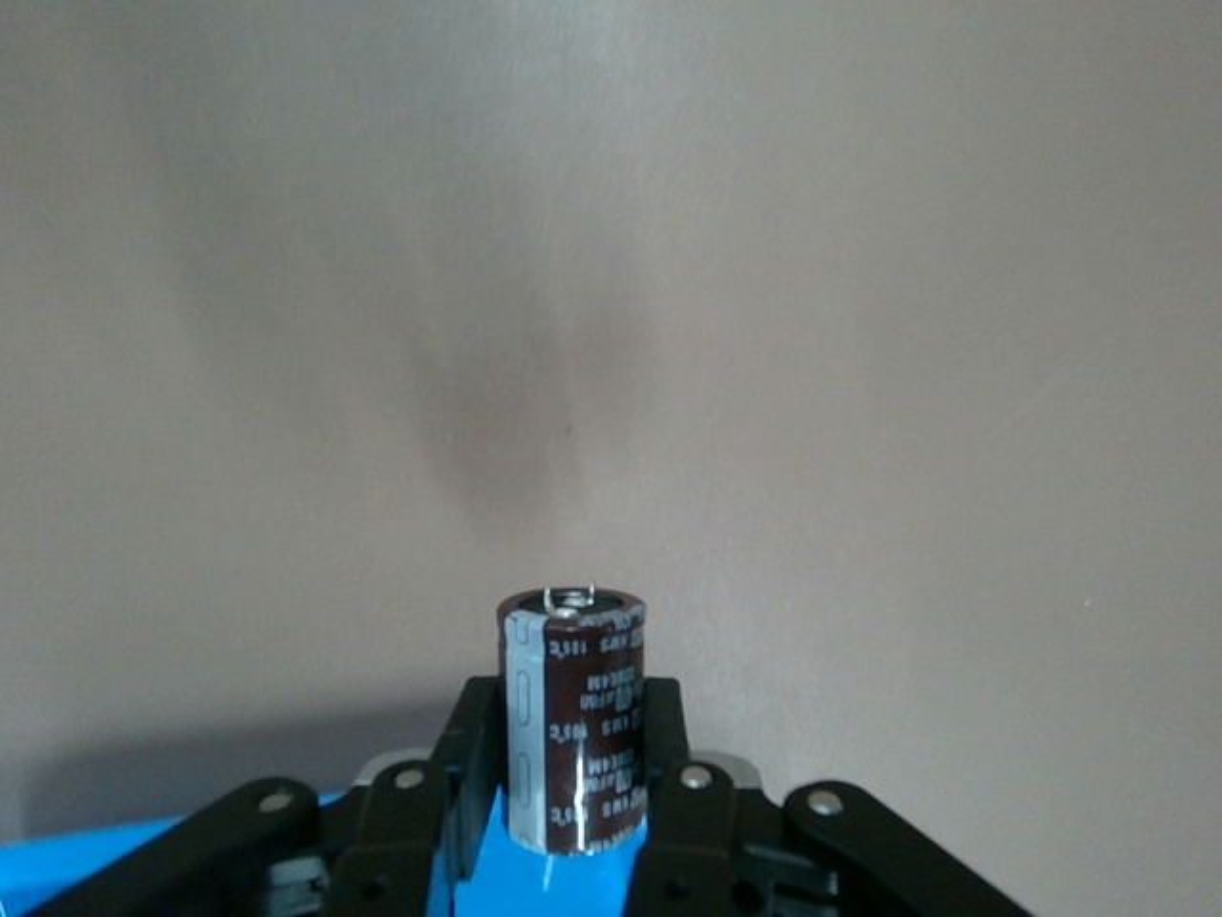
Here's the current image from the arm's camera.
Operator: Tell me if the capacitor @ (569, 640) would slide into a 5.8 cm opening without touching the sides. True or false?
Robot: True
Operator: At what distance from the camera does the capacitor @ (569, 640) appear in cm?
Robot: Depth: 13.4 cm.
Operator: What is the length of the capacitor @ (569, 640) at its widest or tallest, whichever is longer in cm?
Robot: 5.0 cm end to end.
